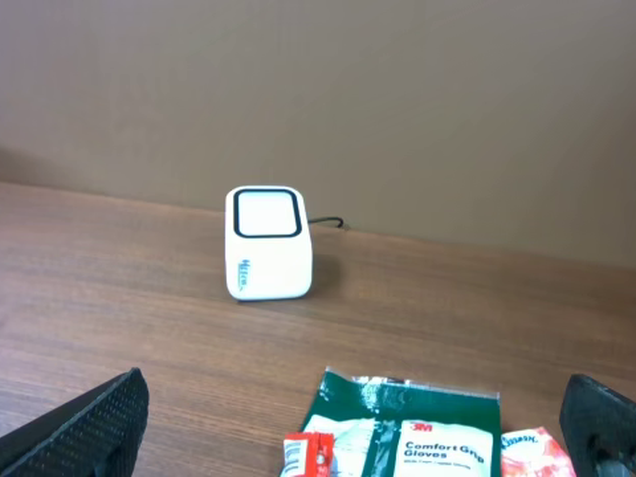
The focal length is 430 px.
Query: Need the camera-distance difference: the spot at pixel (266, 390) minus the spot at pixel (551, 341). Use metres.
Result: approximately -0.07 meters
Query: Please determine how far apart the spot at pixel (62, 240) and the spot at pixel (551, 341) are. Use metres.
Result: approximately 0.59 meters
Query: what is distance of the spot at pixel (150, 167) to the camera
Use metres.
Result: approximately 0.69 meters
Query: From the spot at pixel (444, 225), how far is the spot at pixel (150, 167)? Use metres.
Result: approximately 0.46 meters
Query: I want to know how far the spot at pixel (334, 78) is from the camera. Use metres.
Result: approximately 0.57 meters
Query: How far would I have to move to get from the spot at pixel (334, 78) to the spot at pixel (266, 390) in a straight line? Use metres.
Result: approximately 0.40 meters
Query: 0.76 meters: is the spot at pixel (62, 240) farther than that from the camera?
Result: no
